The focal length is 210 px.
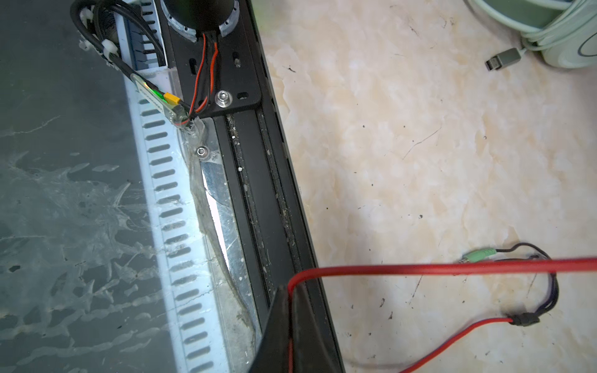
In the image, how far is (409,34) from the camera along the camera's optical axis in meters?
0.25

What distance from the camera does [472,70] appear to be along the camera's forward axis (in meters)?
0.26

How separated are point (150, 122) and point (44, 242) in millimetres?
119

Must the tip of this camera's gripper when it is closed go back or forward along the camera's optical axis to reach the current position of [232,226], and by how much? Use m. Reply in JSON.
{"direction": "forward", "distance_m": 0.093}

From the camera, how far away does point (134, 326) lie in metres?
0.17

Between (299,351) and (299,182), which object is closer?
(299,351)

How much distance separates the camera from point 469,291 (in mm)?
215

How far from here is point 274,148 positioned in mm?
206

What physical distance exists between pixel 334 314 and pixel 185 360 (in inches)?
5.05

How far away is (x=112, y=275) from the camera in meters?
0.17

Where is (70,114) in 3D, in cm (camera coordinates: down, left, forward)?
(-5.0, 19.0, 18.1)

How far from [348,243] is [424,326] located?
10.6cm

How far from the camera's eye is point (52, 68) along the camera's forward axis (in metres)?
0.18

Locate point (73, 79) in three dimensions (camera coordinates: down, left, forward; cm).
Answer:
(-8.1, 19.2, 18.6)

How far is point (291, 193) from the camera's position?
0.664 ft

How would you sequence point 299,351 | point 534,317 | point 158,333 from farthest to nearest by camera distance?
point 534,317, point 158,333, point 299,351

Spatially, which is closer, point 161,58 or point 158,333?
point 158,333

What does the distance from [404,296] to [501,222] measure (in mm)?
140

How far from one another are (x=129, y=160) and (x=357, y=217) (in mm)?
215

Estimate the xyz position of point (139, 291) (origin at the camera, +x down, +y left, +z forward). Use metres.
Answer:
(0.087, 0.122, 0.169)

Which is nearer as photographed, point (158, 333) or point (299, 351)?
point (299, 351)

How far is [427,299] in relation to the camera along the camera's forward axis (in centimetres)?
20.7

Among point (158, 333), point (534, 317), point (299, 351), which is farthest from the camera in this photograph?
point (534, 317)

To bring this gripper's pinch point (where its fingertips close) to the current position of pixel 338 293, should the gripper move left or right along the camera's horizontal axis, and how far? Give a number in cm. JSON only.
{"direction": "right", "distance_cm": 4.7}

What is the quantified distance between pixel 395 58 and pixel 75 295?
1.208 ft

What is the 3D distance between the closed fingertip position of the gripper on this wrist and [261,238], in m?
0.10

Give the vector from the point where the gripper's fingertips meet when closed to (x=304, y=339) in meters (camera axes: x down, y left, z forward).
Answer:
(-0.004, -0.006, -0.031)
